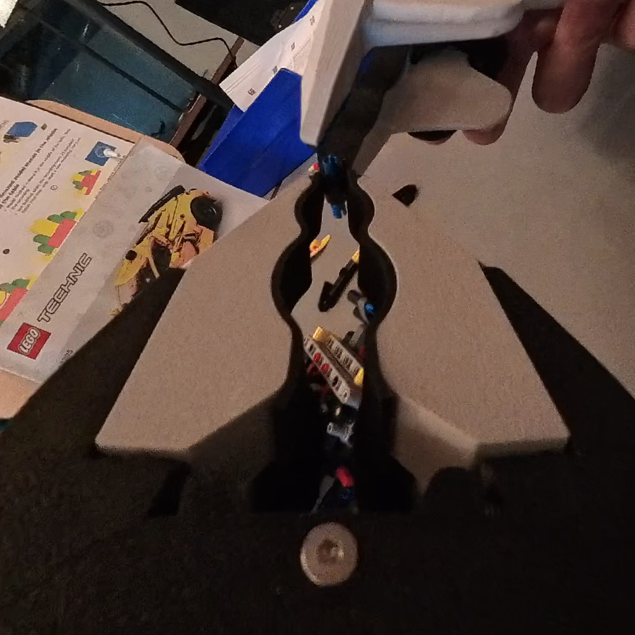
Q1. Can you estimate how far the booklet at (118, 270) is from the surface at (433, 133)? (in cm) Use a full sentence.
A1. The actual distance between the surface at (433, 133) and the booklet at (118, 270) is close to 39.6 cm.

Q2. Need the closer of the booklet at (118, 270) and the blue bin at (259, 141) to the camera. Use a full sentence.
A2. In the comparison between the booklet at (118, 270) and the blue bin at (259, 141), the closer to the camera is the booklet.

Q3. In this picture, how far from the camera is the surface at (113, 253)? (in cm) Use a full sentence.
A3. The z-distance from the camera to the surface at (113, 253) is 49.4 cm.

Q4. I need to know which is nearer the camera, the surface at (416, 283) or the surface at (495, 0). Use a full sentence.
A4. Looking at the surface at (416, 283) and the surface at (495, 0), the camera sits closer to the surface at (416, 283).

Q5. What's the straight distance from the surface at (495, 0) over to the blue bin at (259, 141)? (in cm) Use a full sentence.
A5. A string stretched from the surface at (495, 0) to the blue bin at (259, 141) would measure 50.1 cm.

Q6. Which is farther away in this picture, the surface at (433, 133) or the surface at (166, 435)? Use a full sentence.
A6. Comparing how far the surface at (433, 133) and the surface at (166, 435) are from the camera, the farther is the surface at (433, 133).

Q7. Can you tell if the surface at (132, 114) is closer to the camera than the surface at (145, 485)? (yes/no)
A7. No

